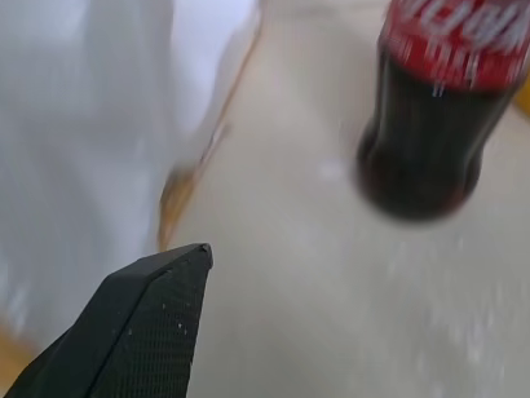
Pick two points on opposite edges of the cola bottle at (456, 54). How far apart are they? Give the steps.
Physical size ≈ 5.1 cm
Edge pixels: (381, 31), (523, 76)
Apparent size = √((523 − 381)² + (76 − 31)²) = 149 px
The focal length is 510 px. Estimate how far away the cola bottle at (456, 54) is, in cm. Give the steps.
Depth = focal length × physical size / apparent size = 510 × 5.1 / 149 = 17.5 cm
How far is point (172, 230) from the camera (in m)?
0.221
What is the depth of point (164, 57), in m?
0.193
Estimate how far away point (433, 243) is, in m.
0.231
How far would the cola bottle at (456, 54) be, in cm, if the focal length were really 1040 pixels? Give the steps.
Depth = focal length × physical size / apparent size = 1040 × 5.1 / 149 = 35.6 cm
